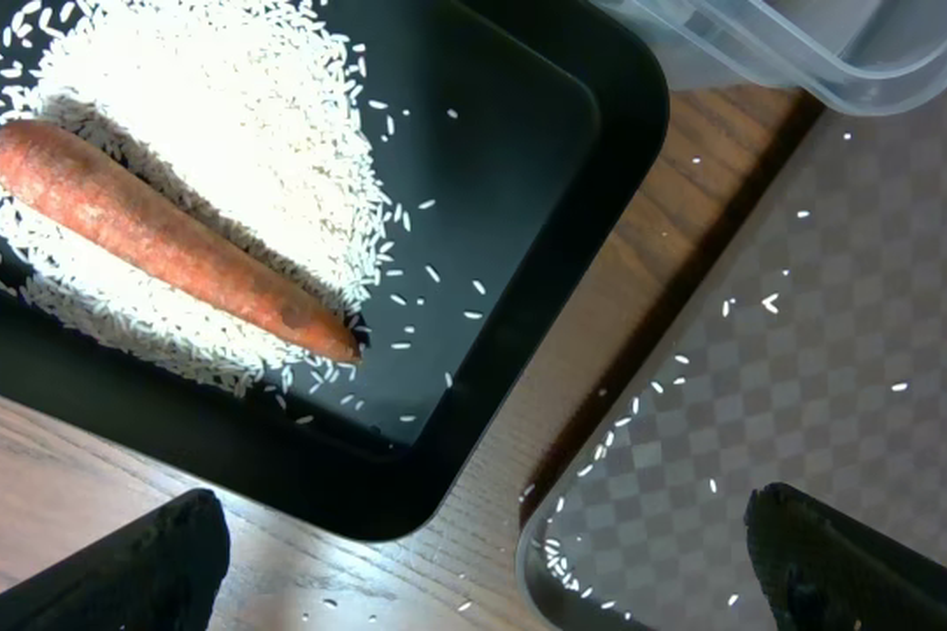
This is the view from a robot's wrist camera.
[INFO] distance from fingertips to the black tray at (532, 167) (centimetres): 14.2
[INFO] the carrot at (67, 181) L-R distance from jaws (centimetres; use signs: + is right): -12.4
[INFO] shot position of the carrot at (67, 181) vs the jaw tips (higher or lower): higher
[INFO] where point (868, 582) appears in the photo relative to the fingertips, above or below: below
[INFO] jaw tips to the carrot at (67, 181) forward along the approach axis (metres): 0.099
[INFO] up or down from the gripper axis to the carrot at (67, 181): up
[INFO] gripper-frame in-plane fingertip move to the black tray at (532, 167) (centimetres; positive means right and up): 1.8, 3.0
